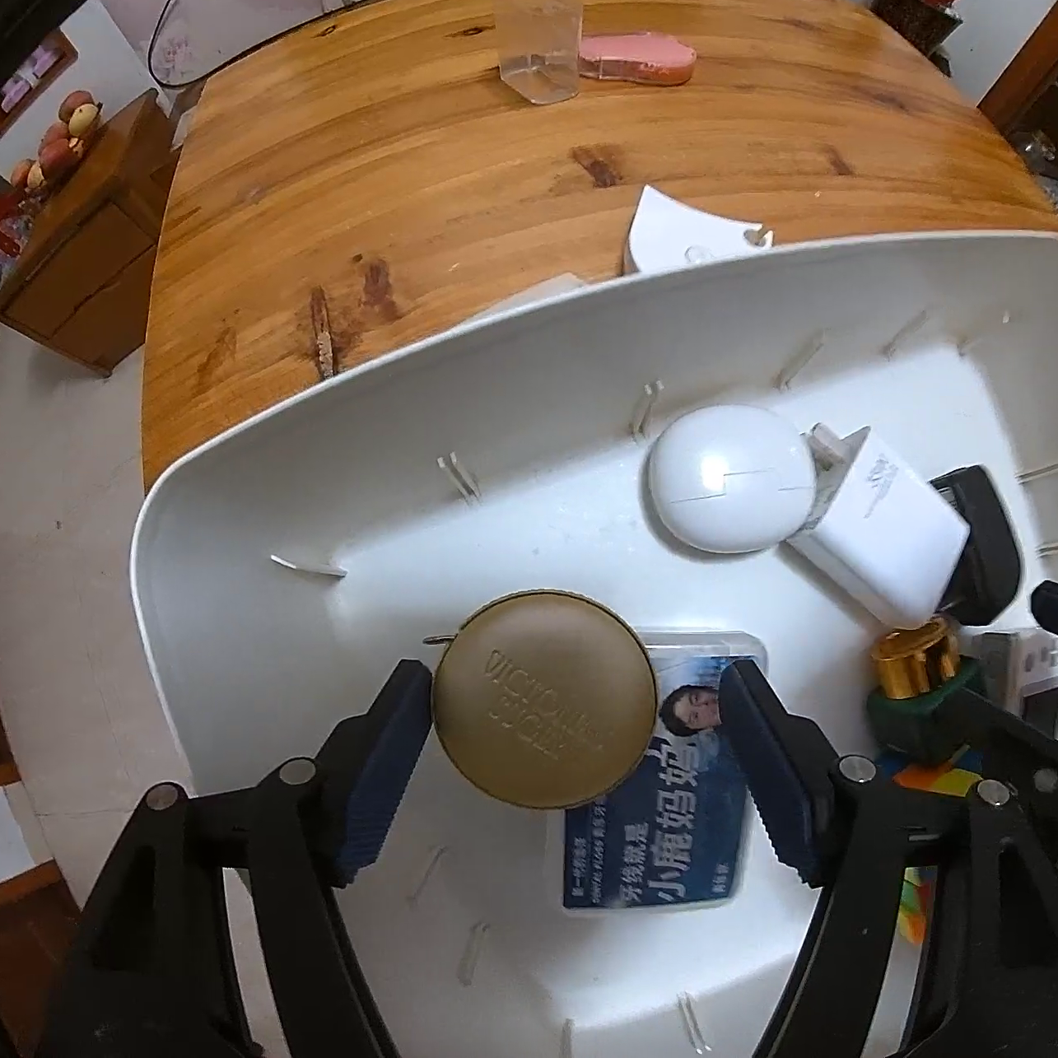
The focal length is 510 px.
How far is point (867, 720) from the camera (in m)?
0.155
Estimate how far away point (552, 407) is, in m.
0.122
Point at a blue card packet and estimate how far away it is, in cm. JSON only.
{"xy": [656, 821], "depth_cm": 12.0}
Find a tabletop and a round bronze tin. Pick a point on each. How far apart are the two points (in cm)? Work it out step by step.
Tabletop: at (406, 194), depth ≈ 17.5 cm
Round bronze tin: at (544, 701), depth ≈ 10.7 cm
Offset in the image plane ≈ 19.8 cm
Depth offset = 17.5 − 10.7 = 6.8 cm
Distance = √(offset in the image plane² + depth offset²) = √(19.8² + 6.8²) = 20.9 cm
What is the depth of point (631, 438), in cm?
16.1
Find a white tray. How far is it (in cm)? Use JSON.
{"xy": [242, 515], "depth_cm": 10.1}
